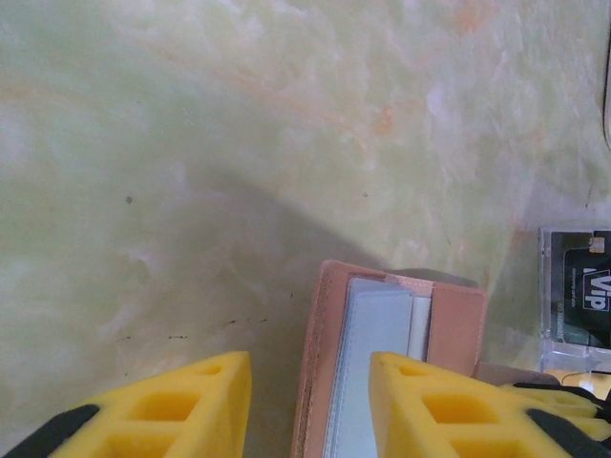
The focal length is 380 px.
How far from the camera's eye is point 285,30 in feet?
0.414

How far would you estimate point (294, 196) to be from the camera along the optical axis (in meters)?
0.131

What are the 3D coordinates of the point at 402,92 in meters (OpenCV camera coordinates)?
(0.043, -0.061, 0.167)

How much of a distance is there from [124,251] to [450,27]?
18.8 centimetres

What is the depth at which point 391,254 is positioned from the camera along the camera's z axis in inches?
6.52

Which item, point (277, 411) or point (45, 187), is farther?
point (277, 411)

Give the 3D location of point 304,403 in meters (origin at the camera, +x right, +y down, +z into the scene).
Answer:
(-0.001, 0.061, 0.131)

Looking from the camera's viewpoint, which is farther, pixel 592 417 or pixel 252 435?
pixel 592 417

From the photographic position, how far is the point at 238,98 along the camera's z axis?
115 millimetres

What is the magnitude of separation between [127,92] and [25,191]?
0.034 meters

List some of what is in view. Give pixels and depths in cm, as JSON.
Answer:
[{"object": "black credit card", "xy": [584, 287], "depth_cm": 26.8}]

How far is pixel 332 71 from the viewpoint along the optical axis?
140 mm

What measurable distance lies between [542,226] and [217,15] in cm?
27.2

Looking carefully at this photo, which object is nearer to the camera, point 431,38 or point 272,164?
point 272,164

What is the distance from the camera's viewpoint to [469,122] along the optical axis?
0.205 metres

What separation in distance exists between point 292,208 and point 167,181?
4.4 cm

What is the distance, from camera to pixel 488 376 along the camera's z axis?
212mm

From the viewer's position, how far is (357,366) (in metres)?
0.129
